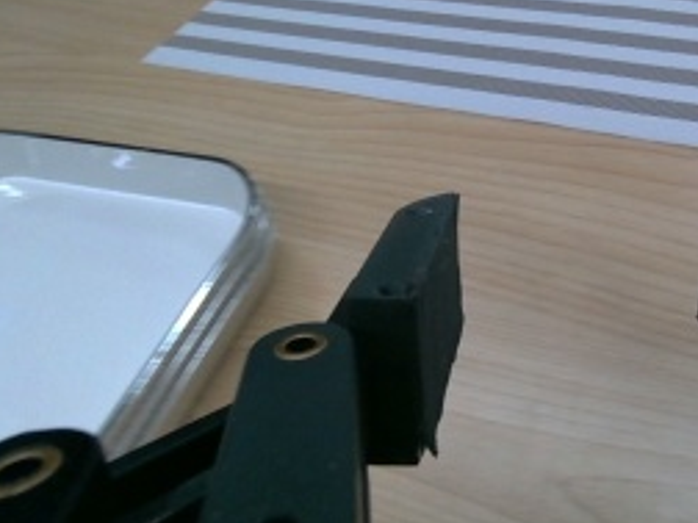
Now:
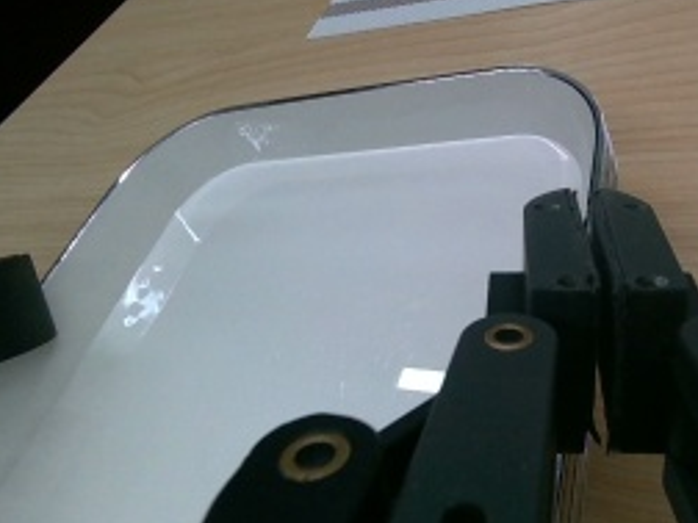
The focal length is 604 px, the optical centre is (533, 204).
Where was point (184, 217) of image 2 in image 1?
out of view
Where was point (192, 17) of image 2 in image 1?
[56, 5]
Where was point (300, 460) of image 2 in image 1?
on the gripper
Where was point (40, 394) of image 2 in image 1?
out of view
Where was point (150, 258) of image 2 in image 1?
out of view
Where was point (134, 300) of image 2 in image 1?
out of view
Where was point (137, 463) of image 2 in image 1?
out of view
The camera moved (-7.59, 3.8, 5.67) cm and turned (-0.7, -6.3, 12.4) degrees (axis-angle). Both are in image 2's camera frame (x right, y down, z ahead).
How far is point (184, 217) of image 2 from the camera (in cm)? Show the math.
In image 1: out of view, so can't triangulate
Depth by eye ≈ 19.8 cm
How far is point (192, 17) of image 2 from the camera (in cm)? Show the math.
In image 1: (56, 5)
Lens distortion: small
Without the rotation = (56, 5) rotated by (0.7, 6.3, -12.4) degrees = (125, 105)
Disparity in y = 105 - 17 = 88 px
Pixels from centre = 105 - 204 = -99 px
Depth = (focal length × move down - pixels from centre × move ahead) / disparity = (604 × 3.8 - (-99) × 5.67) / 88 = (2295.2 - (-561.33)) / 88 = 2856.53 / 88 = 32.5 cm
